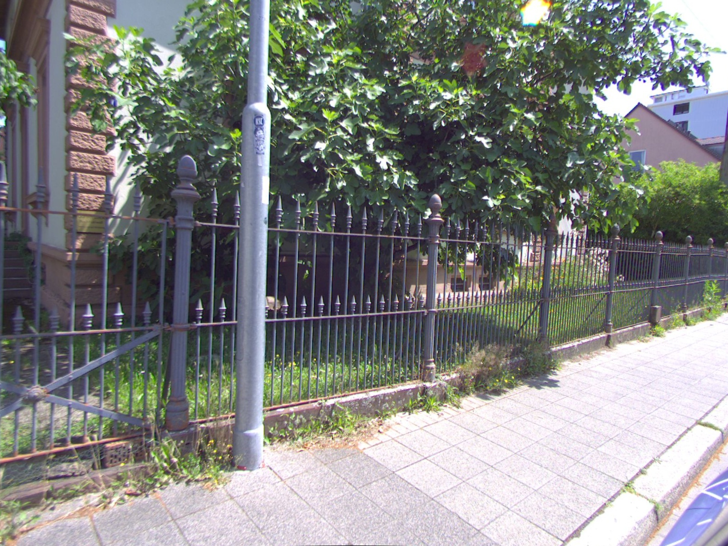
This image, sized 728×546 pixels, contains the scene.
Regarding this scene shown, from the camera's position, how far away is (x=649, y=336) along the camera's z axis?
7.38 meters

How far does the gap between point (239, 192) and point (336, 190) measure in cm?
91

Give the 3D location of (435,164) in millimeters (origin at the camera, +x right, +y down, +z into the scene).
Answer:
(731, -1069, 4627)

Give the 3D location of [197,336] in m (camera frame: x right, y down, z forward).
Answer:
(-1.95, 0.71, 5.25)

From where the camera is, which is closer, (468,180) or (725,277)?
(468,180)

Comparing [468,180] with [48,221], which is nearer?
[48,221]

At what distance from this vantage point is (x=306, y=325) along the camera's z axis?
5.62m

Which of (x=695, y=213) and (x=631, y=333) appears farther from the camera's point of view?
(x=695, y=213)

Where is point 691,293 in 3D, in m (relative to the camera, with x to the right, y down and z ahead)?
(6.80, 0.40, 9.56)

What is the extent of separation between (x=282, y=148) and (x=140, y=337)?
259 cm

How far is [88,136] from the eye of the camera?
17.7 ft

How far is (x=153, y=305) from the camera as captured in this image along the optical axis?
95.4 inches

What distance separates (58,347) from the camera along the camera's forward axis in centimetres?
460

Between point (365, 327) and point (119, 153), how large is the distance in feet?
12.4

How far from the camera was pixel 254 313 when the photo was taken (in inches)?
256

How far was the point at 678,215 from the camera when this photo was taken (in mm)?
15441

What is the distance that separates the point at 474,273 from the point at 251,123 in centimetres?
783

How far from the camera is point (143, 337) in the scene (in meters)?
4.66

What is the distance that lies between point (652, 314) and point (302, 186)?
6.84m

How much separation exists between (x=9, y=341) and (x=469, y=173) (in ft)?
16.8

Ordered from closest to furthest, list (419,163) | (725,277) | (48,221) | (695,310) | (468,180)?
(48,221)
(468,180)
(419,163)
(695,310)
(725,277)

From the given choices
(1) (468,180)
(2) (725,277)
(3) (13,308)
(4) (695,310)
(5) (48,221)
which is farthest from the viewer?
(2) (725,277)

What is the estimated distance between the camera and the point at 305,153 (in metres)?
3.82
